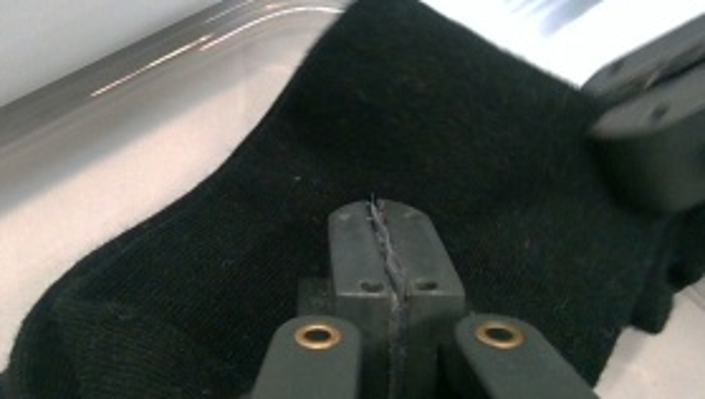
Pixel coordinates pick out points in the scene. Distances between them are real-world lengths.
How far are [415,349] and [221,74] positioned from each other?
108mm

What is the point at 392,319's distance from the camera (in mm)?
69

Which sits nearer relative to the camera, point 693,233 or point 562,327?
point 562,327

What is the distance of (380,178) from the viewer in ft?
0.34

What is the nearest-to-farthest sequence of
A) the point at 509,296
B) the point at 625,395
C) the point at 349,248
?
1. the point at 349,248
2. the point at 509,296
3. the point at 625,395

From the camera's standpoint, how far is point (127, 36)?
0.14 metres

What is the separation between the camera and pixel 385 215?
3.53 inches

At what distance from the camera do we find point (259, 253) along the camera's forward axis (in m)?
0.10

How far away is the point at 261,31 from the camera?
16.1cm

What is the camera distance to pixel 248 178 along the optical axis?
0.343ft

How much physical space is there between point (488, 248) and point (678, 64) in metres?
0.05

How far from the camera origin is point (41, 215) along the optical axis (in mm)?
123

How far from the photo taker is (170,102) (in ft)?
0.47

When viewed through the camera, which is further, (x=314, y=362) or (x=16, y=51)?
(x=16, y=51)

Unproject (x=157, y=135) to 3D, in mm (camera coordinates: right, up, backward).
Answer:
(-50, 17, -139)

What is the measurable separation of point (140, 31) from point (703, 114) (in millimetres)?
129

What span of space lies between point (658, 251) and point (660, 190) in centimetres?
1.8

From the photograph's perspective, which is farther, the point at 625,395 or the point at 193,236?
the point at 625,395

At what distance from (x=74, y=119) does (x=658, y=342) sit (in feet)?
0.50

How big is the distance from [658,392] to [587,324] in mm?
45

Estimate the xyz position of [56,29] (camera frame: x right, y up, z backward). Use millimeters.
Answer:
(-68, 39, -123)

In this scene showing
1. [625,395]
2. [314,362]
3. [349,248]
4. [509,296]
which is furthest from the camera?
[625,395]

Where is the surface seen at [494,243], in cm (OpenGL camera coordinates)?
(2.6, -0.8, -10.2)
